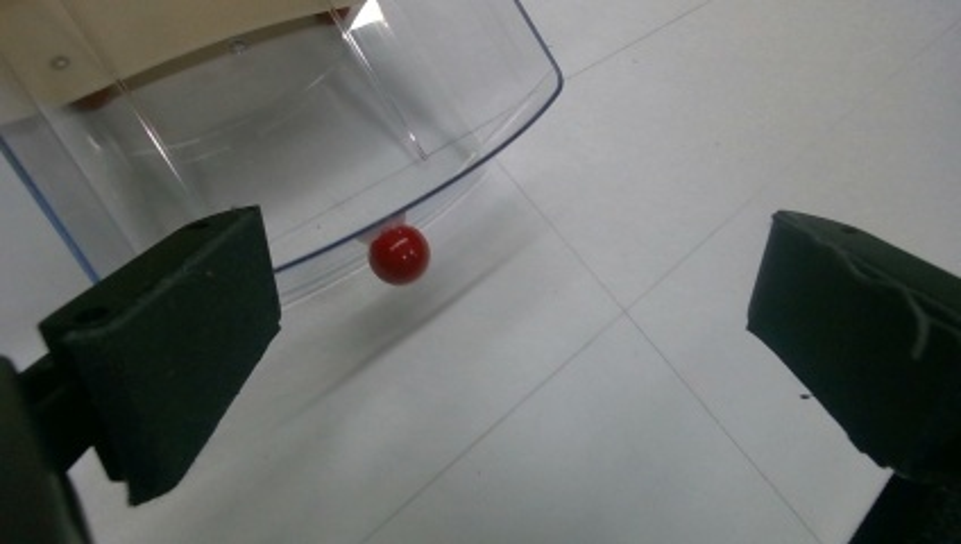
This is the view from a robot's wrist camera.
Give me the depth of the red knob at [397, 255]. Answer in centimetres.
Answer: About 13.4 cm from the camera.
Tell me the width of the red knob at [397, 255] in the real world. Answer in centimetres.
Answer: Best guess: 1.6 cm.
